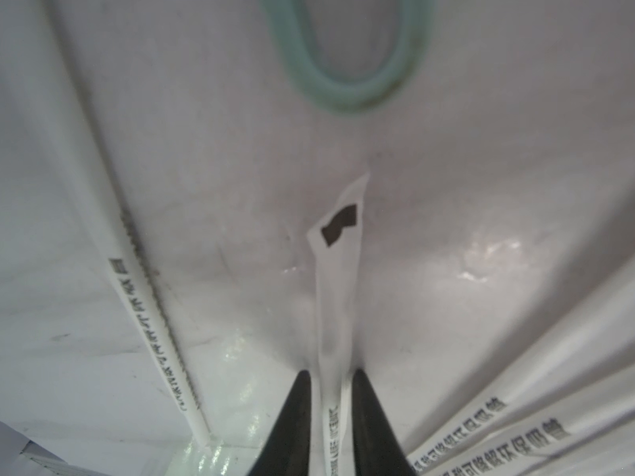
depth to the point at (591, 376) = 70 mm.
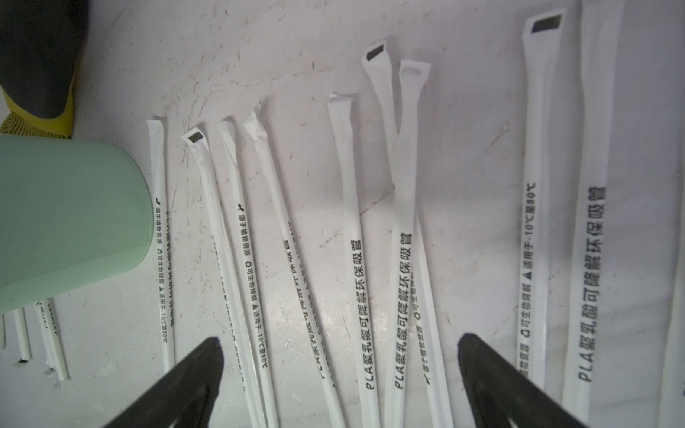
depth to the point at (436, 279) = 146 mm.
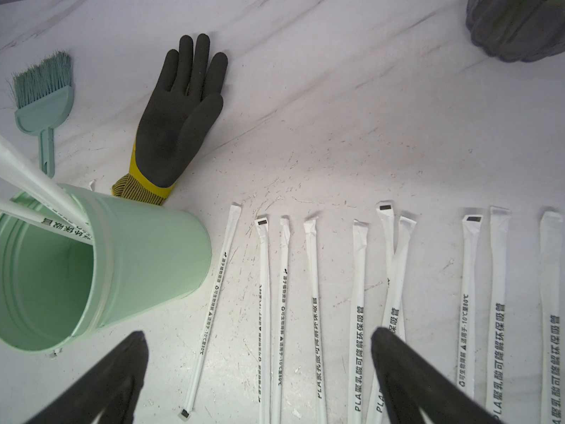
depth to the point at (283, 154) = 284 mm.
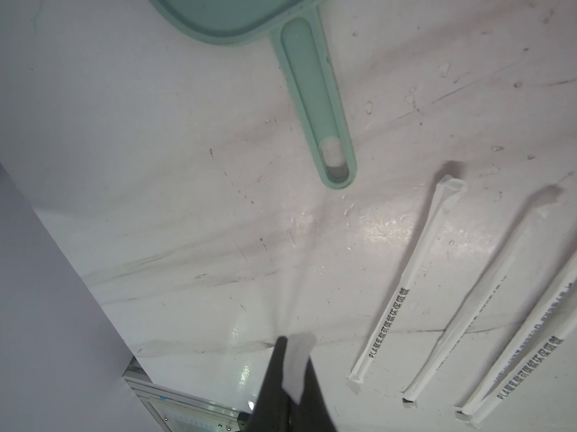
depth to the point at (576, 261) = 132 mm.
